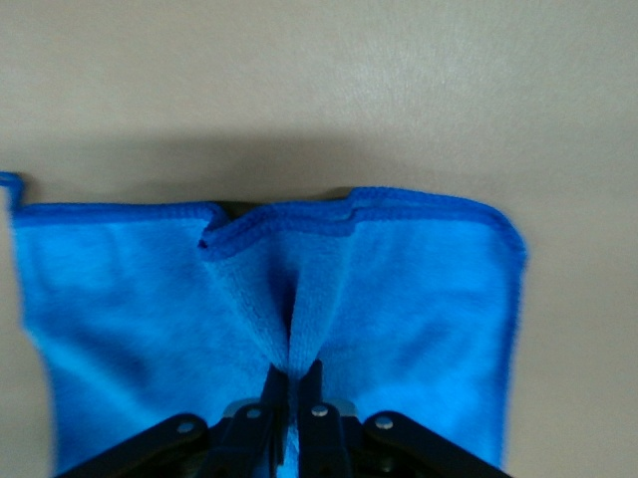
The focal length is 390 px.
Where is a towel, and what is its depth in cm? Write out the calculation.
Pixel: (162, 308)
Opposite edges: (23, 322), (514, 340)
Span in the image = sqrt((514 - 23)^2 + (340 - 322)^2) = 491 px
Actual span: about 21.2 cm
Distance from the camera = focal length * actual span / span in the image = 390 * 21.2 / 491 = 16.8 cm
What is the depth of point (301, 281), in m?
0.143
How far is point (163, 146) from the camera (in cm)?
15.2
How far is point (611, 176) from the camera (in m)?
0.152
